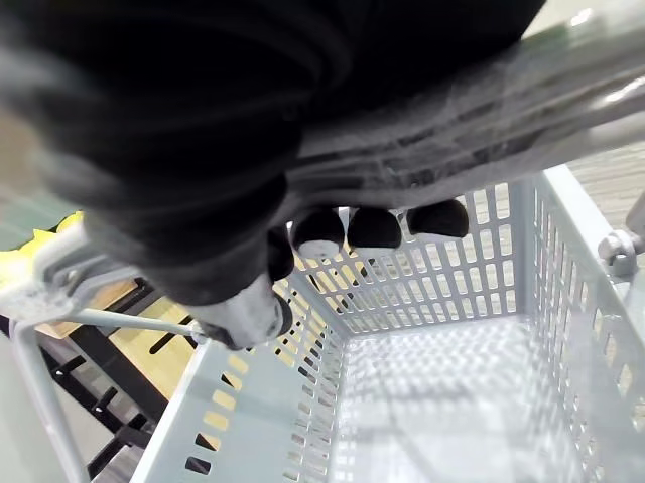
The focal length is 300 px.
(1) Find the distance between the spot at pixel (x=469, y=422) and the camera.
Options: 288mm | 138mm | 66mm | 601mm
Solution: 288mm
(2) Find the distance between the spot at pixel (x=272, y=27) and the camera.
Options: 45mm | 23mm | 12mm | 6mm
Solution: 45mm
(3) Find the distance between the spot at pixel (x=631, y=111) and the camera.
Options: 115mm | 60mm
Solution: 60mm
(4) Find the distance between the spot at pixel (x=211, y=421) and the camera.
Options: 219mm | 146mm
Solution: 219mm
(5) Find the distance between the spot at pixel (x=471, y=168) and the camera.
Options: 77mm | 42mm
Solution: 77mm
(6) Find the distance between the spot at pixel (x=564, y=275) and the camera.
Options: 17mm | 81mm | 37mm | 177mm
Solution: 177mm
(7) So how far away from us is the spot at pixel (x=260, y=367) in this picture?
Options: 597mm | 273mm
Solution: 273mm
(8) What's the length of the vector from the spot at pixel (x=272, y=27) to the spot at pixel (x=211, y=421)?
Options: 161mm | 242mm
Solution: 242mm
